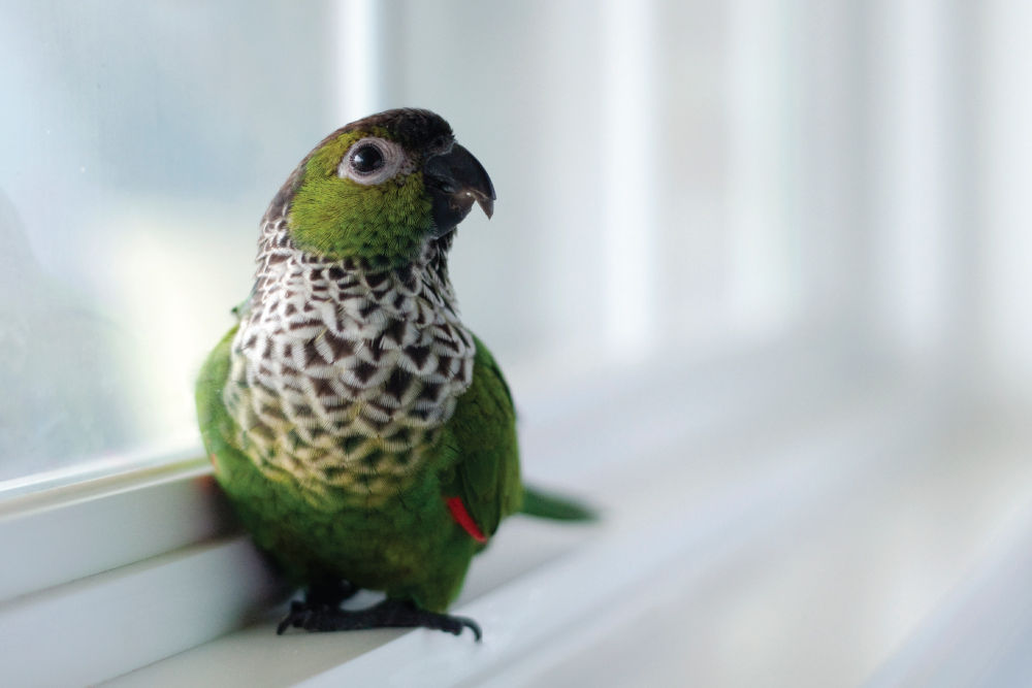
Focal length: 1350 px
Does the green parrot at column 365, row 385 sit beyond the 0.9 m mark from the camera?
No

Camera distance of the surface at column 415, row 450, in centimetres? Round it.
It's about 37 cm away.

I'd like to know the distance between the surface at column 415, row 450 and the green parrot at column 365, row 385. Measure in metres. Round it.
Roughly 0.02 m in a straight line.

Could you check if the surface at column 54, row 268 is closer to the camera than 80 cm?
Yes

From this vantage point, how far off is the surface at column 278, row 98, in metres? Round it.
About 0.45 m.

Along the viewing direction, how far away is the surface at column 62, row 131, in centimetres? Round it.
Somewhere near 38 cm.

